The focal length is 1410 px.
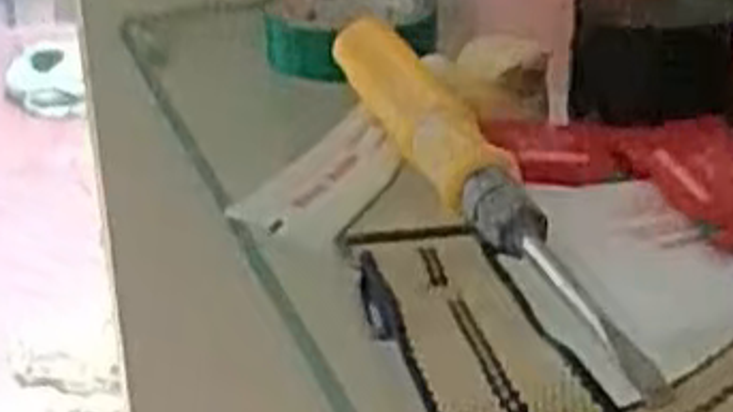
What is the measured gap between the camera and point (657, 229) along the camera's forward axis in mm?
362

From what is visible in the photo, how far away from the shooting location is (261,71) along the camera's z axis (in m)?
0.516

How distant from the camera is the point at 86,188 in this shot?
2.728m

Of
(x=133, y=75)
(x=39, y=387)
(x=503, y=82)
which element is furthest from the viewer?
(x=39, y=387)

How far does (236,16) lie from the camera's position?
54.1 centimetres

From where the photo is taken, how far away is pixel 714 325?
12.36 inches

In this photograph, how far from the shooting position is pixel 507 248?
34.9cm

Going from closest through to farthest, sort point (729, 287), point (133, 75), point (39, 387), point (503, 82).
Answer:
point (729, 287) → point (503, 82) → point (133, 75) → point (39, 387)

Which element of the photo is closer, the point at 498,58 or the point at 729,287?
the point at 729,287

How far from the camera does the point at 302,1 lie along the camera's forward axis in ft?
1.731

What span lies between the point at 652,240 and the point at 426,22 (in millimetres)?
178

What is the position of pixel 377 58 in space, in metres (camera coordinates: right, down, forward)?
(0.003, -0.044, 0.425)

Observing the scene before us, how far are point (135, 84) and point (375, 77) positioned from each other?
145 mm

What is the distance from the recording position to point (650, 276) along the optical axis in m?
0.342

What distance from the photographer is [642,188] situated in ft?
1.241

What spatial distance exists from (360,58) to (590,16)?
81mm

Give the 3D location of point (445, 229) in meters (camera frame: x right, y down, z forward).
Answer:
(0.021, 0.006, 0.367)

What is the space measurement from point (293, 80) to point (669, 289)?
0.671 feet

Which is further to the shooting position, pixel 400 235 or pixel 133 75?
pixel 133 75

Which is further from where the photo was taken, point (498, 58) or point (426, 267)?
point (498, 58)

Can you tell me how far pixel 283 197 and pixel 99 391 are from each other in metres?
1.549

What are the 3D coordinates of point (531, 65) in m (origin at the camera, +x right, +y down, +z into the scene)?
(0.050, -0.043, 0.427)
